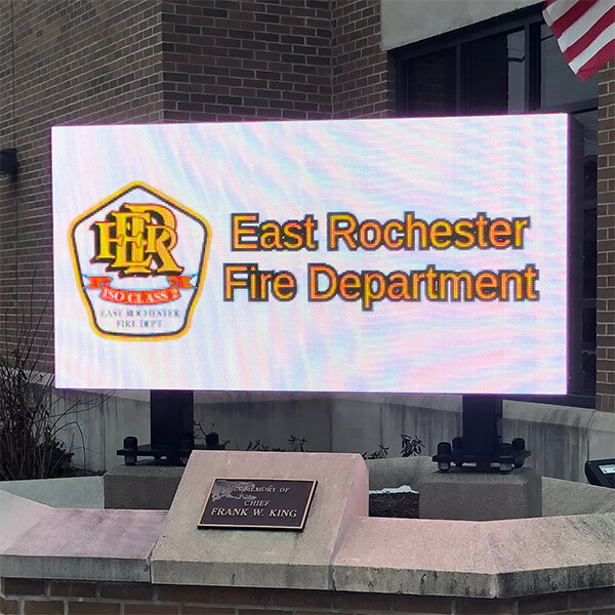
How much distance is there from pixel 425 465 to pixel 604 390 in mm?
2001

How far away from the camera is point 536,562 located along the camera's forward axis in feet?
15.2

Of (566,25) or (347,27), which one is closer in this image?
(566,25)

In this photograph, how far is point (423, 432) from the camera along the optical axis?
9867 mm

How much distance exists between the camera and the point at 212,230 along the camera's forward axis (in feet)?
19.9

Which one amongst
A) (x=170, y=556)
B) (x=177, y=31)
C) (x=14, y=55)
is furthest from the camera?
(x=14, y=55)

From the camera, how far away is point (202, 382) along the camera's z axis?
20.1ft

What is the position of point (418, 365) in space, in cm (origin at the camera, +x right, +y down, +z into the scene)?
(63, 33, 583)

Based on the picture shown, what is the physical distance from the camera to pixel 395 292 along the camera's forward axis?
19.2ft

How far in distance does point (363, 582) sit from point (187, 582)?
33.0 inches

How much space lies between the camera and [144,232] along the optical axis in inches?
241

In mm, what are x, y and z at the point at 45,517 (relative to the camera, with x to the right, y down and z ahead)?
(-1370, 1097, 5402)

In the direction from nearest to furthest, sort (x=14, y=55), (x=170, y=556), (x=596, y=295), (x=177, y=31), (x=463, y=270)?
(x=170, y=556), (x=463, y=270), (x=596, y=295), (x=177, y=31), (x=14, y=55)

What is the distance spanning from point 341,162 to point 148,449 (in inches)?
89.0

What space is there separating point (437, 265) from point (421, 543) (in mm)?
1660

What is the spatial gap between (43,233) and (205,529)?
348 inches

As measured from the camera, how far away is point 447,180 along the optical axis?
5.75 meters

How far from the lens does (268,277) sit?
6.00m

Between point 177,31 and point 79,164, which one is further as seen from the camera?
point 177,31

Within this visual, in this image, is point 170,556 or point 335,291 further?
point 335,291

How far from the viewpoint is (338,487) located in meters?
5.17

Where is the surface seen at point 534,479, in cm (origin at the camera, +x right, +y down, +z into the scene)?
(131, 99, 596)

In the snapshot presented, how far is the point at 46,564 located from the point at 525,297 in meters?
2.86
